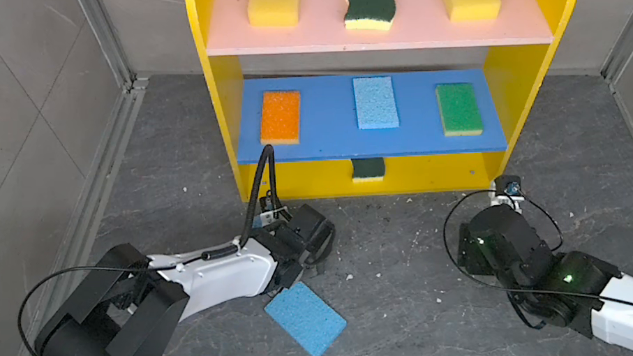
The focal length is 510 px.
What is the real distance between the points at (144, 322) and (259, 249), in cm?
21.1
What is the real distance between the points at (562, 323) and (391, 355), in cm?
35.4
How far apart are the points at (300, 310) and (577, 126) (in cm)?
72.5
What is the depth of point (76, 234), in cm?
102.1
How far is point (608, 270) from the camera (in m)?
0.569
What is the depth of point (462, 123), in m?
0.925
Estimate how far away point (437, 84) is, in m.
0.992
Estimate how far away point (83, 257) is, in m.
0.958
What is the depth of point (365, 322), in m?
0.864
